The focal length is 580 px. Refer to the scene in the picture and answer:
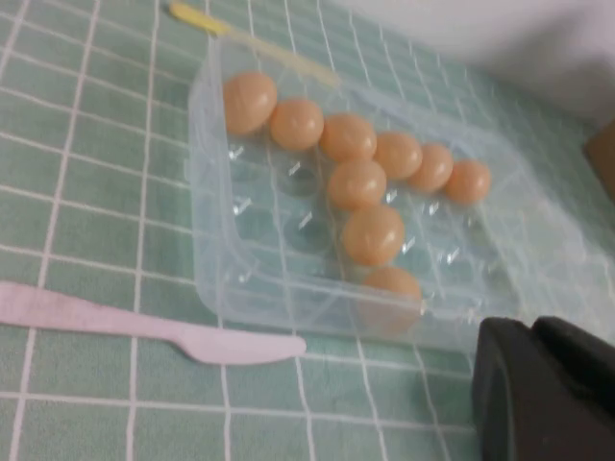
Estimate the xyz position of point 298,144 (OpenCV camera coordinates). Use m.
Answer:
(-0.008, -0.070, 0.444)

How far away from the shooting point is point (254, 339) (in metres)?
0.323

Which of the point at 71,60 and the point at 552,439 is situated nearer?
the point at 552,439

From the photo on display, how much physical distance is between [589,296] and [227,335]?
1.156ft

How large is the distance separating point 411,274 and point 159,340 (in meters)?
0.195

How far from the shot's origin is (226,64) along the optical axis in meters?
0.423

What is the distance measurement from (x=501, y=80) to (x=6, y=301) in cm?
74.4

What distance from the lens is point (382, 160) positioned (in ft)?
1.576

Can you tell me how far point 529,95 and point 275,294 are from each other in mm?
674

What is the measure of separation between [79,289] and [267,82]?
209 millimetres

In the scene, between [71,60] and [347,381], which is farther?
[71,60]

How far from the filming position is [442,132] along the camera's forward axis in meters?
0.541

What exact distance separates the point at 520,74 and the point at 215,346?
2.332 feet

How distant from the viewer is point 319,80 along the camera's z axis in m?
0.476

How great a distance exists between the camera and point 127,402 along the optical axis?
0.270 meters

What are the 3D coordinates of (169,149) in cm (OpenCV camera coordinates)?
(-9.3, -5.8, 39.1)

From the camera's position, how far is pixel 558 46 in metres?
0.830

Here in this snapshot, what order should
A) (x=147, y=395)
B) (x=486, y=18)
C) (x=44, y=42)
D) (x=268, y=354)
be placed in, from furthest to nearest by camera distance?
(x=486, y=18) > (x=44, y=42) > (x=268, y=354) > (x=147, y=395)

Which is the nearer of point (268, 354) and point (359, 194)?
point (268, 354)

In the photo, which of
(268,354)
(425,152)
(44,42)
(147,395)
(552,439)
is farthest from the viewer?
(425,152)

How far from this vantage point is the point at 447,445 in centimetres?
34.6

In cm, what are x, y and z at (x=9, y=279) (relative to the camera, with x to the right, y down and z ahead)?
(-14.3, 2.1, 28.0)

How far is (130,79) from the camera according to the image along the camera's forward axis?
0.419 m
